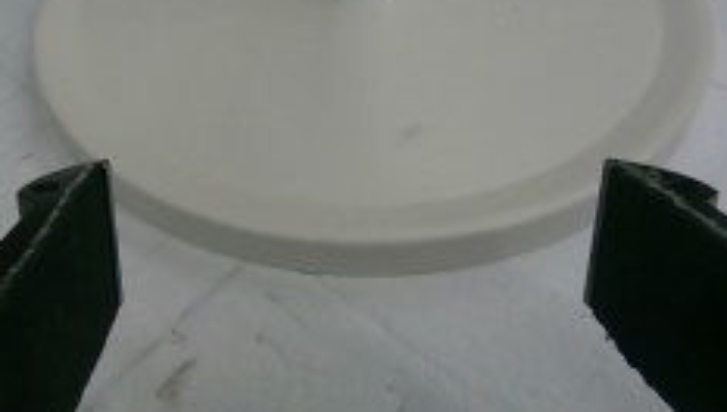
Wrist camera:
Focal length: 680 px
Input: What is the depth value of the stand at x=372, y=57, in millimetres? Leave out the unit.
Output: 192
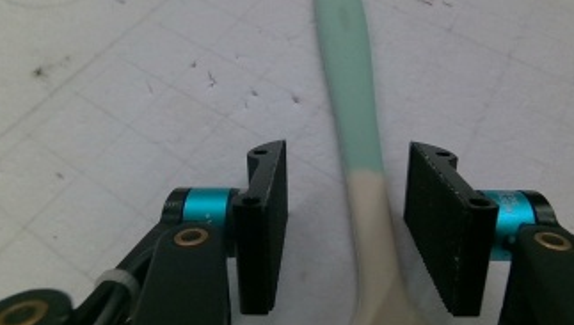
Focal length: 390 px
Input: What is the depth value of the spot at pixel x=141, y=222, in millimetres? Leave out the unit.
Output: 111
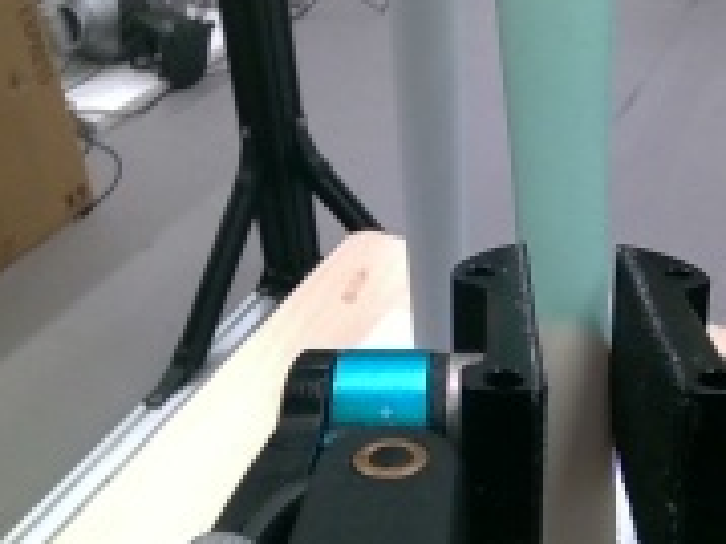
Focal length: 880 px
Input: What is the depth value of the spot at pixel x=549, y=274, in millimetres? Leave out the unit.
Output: 102
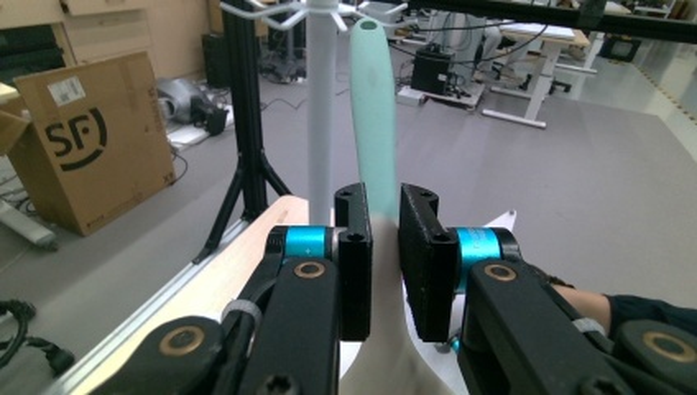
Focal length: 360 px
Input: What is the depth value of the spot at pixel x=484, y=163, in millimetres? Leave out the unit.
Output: 2233
